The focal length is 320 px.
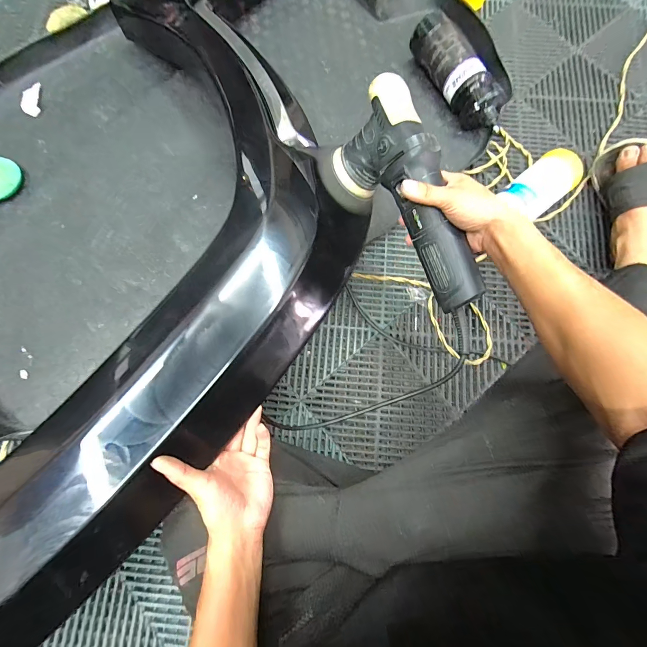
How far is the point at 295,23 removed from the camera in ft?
2.455

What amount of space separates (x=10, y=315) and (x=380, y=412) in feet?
2.347

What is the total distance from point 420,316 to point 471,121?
40.1cm

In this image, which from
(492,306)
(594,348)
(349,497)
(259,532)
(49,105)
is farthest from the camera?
(49,105)

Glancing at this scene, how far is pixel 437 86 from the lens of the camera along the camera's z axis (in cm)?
66.8

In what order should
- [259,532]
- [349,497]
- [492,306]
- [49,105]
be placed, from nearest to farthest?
[259,532] < [349,497] < [492,306] < [49,105]

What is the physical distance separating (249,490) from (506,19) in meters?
1.113

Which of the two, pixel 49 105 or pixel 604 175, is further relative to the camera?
pixel 49 105

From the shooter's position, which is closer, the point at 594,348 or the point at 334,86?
the point at 594,348

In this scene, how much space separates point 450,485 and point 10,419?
2.336 ft

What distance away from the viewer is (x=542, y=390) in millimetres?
397

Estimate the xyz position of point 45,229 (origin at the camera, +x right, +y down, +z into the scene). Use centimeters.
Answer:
(-55.3, -18.8, 63.6)

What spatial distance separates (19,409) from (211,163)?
0.579 metres

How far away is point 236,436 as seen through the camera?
0.416 meters

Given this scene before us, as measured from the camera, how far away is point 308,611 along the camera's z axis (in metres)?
0.384

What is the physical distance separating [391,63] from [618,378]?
2.543ft

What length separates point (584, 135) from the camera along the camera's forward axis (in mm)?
681

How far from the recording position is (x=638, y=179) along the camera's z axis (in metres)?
0.563

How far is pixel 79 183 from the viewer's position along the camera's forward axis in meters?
0.659

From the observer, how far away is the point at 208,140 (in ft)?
2.211

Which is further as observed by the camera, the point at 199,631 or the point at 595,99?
the point at 595,99

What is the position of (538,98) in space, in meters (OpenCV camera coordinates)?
(0.474, -0.497, 0.705)

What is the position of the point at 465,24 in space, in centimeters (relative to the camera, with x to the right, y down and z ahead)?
(30.8, -64.5, 69.0)
